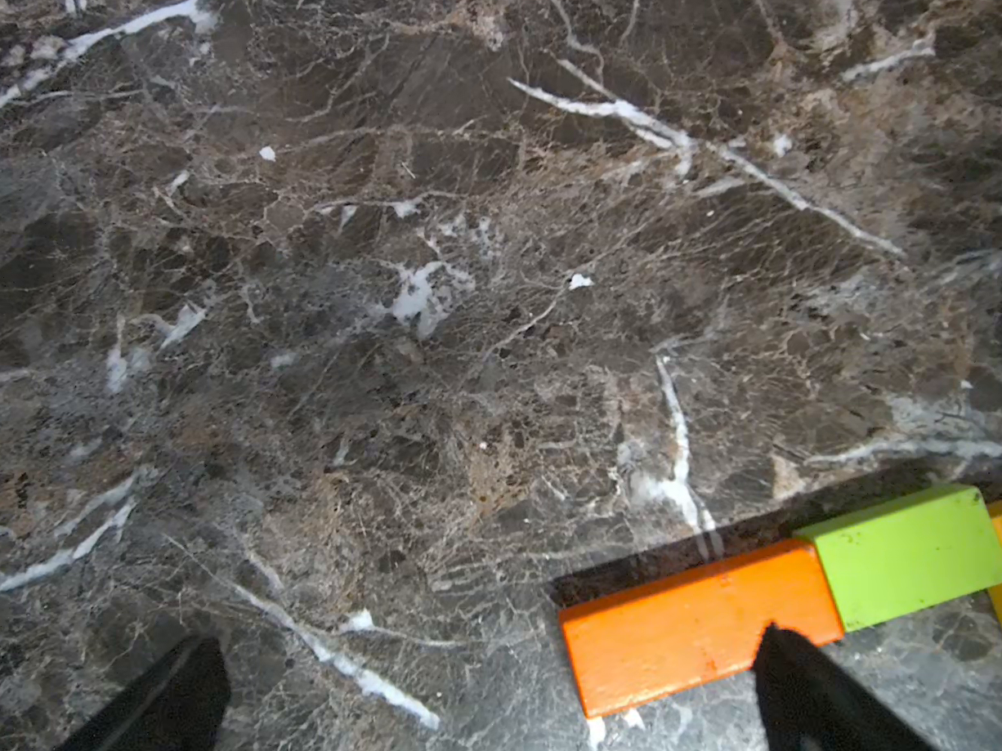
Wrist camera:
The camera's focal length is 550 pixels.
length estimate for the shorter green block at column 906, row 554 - 0.059 m
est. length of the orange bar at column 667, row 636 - 0.088 m
